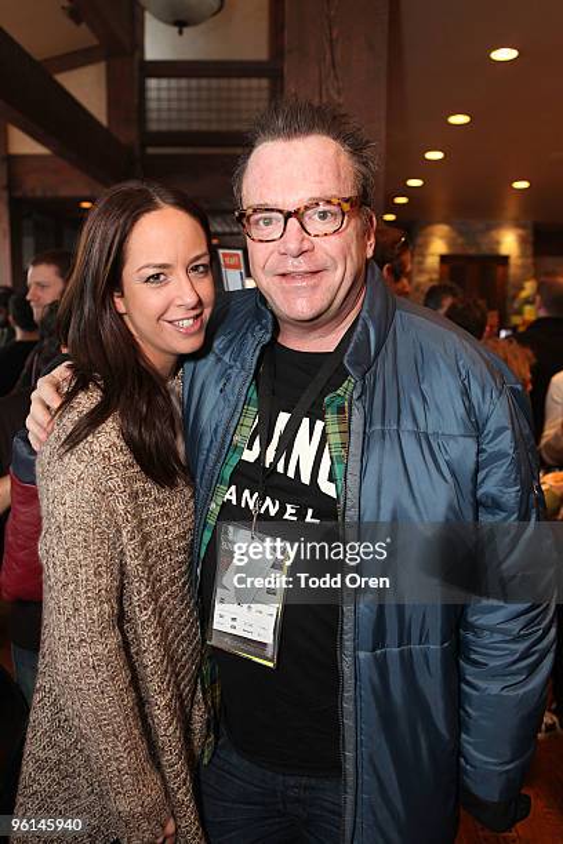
> Width across the lanyard badge, please. Use m. Reply in plain English.
That'd be about 0.09 m.
